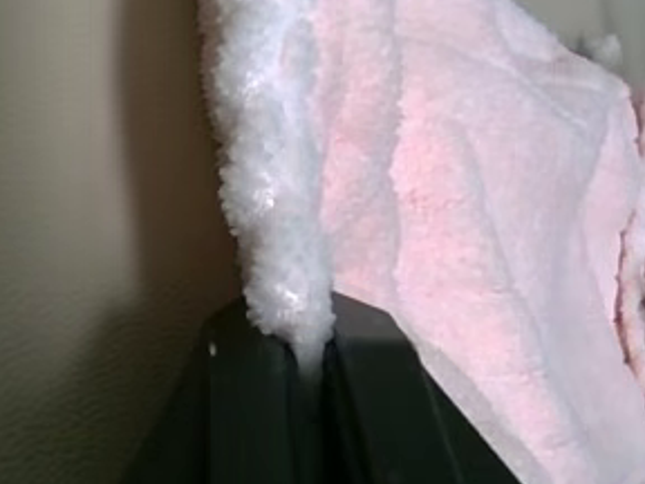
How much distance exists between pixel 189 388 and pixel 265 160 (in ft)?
0.075

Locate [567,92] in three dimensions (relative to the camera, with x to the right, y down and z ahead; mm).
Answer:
(48, -30, 185)

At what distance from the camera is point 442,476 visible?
68 millimetres

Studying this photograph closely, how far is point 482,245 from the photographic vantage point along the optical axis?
0.135 metres

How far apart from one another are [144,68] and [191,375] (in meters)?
0.043

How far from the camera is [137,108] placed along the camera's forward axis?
0.097 metres

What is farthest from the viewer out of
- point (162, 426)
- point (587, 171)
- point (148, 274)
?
point (587, 171)

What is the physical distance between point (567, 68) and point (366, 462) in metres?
0.141

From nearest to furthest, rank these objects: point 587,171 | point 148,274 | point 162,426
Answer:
point 162,426, point 148,274, point 587,171

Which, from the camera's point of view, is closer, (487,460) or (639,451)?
(487,460)

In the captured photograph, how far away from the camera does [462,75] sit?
0.144 m

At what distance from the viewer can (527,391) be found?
0.140 metres

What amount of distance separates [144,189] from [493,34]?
82mm

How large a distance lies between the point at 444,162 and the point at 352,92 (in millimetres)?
34

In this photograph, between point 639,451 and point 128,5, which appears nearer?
point 128,5

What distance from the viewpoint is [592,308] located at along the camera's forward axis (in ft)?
0.644

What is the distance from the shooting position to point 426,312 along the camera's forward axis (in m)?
0.128

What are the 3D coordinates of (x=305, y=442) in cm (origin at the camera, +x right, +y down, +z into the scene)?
(-0.1, 1.6, 7.1)

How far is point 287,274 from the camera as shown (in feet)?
0.255

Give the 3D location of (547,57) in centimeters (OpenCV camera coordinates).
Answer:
(4.4, -3.7, 18.4)

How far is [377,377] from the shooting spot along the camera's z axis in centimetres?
7.4

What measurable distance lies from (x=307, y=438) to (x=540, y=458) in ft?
0.270

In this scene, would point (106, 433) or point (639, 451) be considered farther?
point (639, 451)
